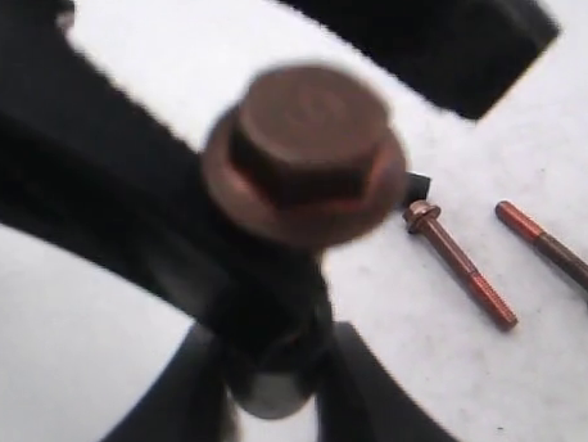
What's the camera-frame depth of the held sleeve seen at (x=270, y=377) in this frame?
It's 9.4 centimeters away.
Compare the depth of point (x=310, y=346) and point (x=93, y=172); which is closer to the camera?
It's point (x=93, y=172).
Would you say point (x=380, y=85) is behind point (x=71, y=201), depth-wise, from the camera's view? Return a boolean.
True
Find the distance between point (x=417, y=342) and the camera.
It's about 29.4 centimeters away.
